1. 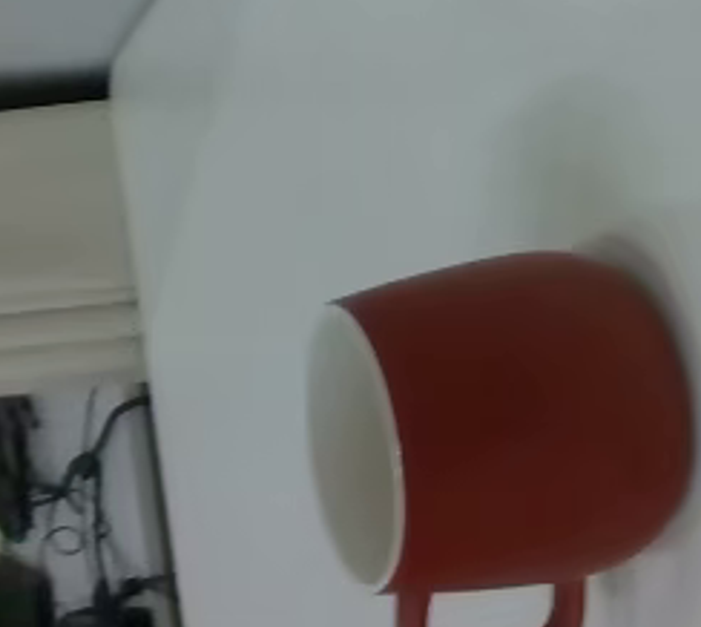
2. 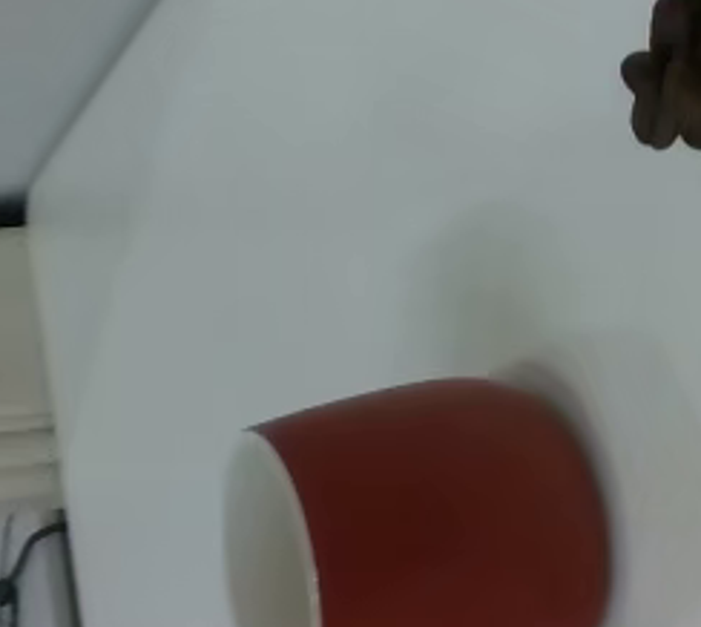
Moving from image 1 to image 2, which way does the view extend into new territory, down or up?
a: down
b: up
b

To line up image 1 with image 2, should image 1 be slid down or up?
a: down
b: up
a

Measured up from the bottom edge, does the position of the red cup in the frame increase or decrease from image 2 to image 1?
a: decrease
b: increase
b

